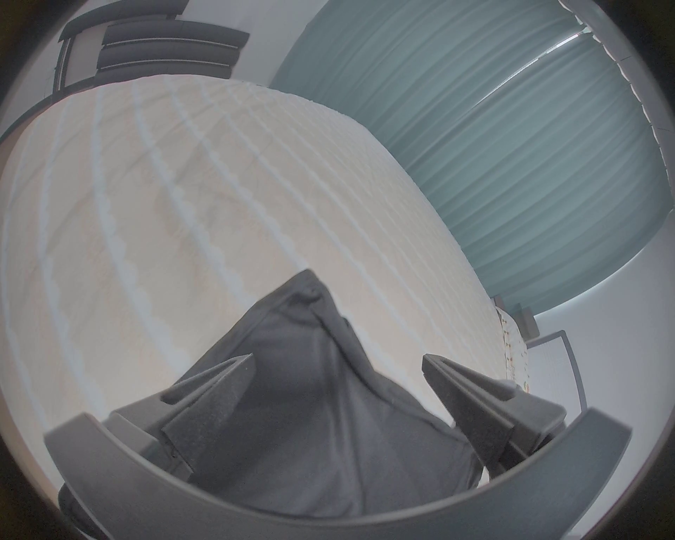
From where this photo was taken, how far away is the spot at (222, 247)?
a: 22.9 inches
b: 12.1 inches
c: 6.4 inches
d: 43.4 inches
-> c
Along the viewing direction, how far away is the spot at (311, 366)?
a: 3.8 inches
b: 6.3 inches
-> b
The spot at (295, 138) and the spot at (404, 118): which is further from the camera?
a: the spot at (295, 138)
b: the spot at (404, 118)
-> b
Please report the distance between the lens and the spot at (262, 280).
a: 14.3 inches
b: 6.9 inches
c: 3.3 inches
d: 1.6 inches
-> b
